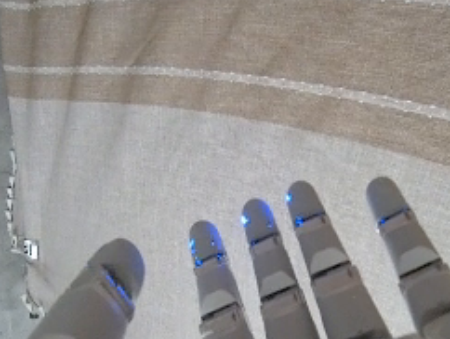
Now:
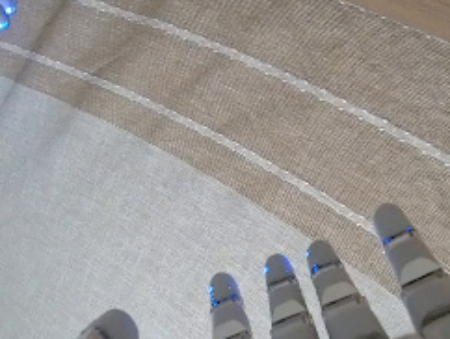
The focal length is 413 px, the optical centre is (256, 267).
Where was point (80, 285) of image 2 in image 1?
[174, 266]
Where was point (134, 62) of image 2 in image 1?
[166, 37]
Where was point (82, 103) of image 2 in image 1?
[131, 97]
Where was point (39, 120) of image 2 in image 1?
[99, 127]
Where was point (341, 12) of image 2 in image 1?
out of view
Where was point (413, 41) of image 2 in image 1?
out of view
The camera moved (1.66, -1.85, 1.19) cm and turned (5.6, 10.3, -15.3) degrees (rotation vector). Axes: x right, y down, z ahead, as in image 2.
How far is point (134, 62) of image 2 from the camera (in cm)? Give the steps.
Match in image 1: (166, 37)
Lens distortion: small, but non-square pixels can throw off triangulation
Depth: about 67.3 cm
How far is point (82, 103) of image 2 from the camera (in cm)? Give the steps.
Match in image 1: (131, 97)
Lens distortion: small, but non-square pixels can throw off triangulation
Depth: about 72.4 cm
